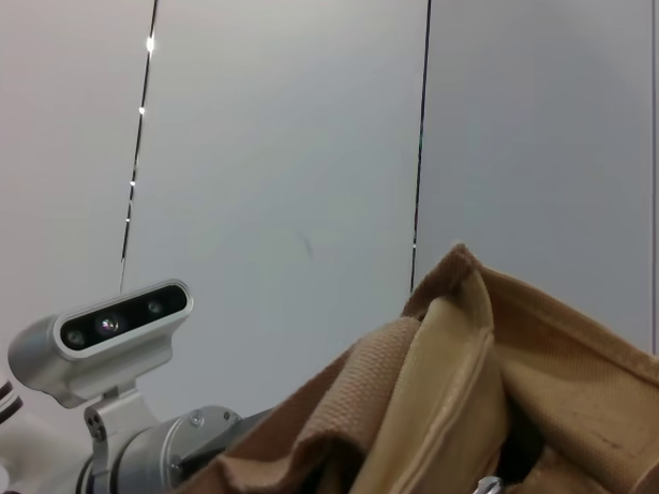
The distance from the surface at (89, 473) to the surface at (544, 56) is 74 cm.
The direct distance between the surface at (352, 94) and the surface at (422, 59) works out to 14 cm.
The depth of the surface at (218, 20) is 87 cm.
